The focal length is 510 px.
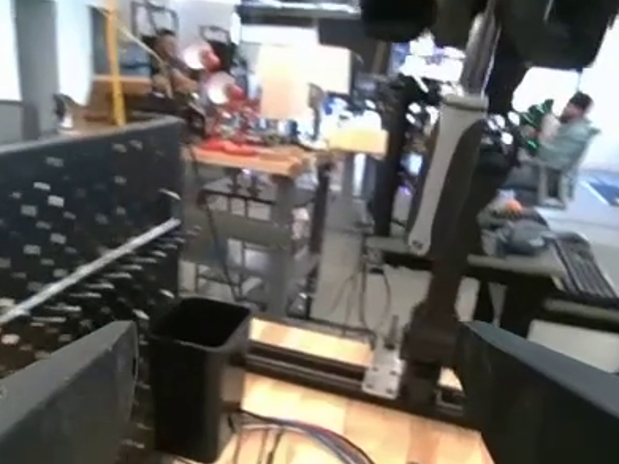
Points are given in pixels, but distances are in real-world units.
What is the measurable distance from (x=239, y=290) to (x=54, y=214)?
2639mm

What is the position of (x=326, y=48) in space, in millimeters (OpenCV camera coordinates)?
(71, -833, 2391)

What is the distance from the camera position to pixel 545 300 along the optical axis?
128.7 cm

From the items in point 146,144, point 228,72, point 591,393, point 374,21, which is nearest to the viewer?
point 591,393

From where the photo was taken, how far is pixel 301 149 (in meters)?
2.447

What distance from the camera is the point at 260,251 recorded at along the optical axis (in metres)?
2.776

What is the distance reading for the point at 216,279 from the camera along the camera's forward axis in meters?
2.977

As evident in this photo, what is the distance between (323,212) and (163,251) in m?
2.338

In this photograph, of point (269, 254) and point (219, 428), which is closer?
point (219, 428)

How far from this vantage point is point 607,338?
1285 millimetres

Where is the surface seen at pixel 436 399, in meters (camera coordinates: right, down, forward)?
(0.192, 0.258, 0.796)

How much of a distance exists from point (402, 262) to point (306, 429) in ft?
2.216

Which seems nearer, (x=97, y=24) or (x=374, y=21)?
(x=374, y=21)

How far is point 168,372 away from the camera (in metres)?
0.442

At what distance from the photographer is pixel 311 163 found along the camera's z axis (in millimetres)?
2379

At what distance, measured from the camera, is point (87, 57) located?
18.026ft

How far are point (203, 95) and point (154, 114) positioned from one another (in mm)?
328

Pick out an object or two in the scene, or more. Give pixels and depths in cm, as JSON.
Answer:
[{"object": "board", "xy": [18, 268], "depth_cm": 29.3}]
